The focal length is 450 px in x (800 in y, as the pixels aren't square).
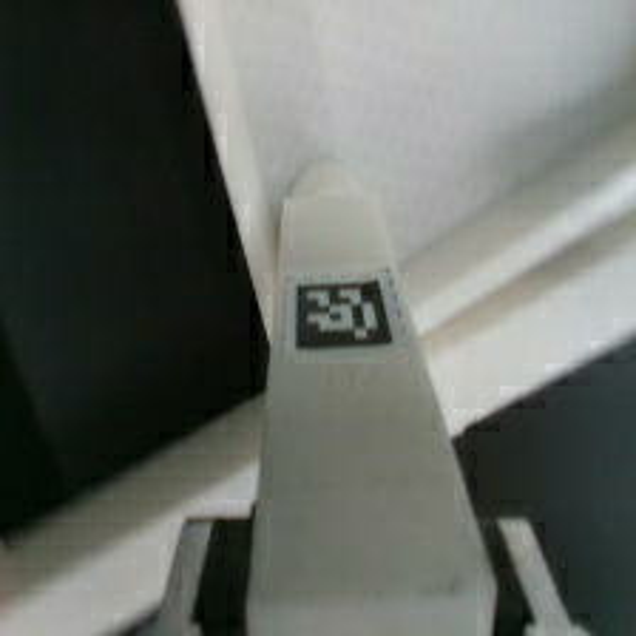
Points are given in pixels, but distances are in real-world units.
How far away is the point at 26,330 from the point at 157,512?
0.231 feet

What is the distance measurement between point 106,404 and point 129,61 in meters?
0.08

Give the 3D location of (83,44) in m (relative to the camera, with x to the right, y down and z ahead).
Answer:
(-0.086, -0.054, 0.162)

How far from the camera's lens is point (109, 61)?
16.4 centimetres

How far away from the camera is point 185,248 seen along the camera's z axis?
0.18 meters

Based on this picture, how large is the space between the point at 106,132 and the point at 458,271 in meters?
0.13

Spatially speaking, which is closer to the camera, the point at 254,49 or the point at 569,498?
the point at 254,49

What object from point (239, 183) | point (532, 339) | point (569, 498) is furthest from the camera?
point (569, 498)

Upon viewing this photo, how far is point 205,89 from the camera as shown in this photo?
0.15 meters

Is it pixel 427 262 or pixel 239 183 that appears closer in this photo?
pixel 239 183

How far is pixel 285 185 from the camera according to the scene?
0.18 m

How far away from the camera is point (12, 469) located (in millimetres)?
197

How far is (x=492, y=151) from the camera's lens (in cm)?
17.7

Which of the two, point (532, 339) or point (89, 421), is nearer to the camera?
point (532, 339)

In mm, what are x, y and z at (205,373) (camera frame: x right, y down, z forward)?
(-50, 15, 192)

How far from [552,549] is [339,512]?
0.645 ft

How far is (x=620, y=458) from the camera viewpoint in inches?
8.38

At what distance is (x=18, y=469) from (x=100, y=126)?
0.320 feet

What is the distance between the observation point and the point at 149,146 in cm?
17.1

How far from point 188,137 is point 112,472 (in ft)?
0.31

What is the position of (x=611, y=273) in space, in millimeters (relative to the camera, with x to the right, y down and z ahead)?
(109, -8, 169)

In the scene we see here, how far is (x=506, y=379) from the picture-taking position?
0.17 meters

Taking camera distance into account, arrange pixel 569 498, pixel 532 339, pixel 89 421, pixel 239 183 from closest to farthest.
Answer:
pixel 239 183 → pixel 532 339 → pixel 89 421 → pixel 569 498
